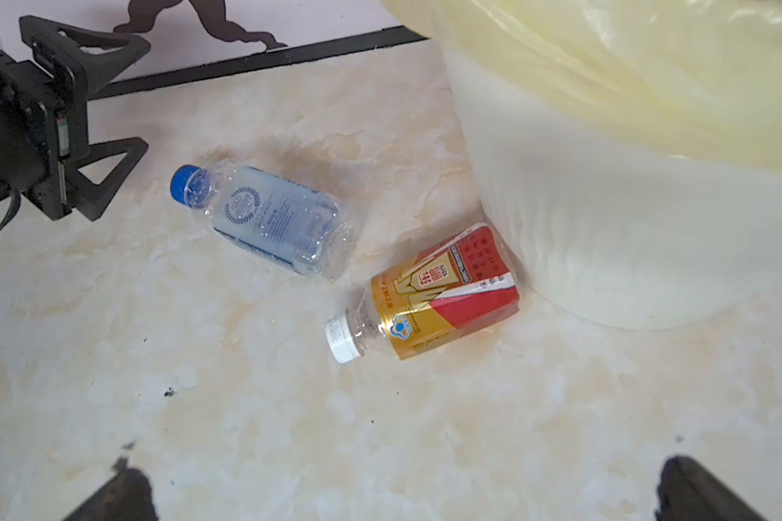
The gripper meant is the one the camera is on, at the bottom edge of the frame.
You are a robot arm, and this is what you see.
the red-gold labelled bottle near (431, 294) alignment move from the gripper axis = Right: 2.0 centimeters and down: 12.0 centimeters
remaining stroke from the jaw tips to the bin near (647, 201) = 9.6 centimeters
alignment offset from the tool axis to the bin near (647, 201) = Right: 8.6 centimeters and up: 0.4 centimeters
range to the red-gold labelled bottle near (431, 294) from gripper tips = 24.4 centimeters
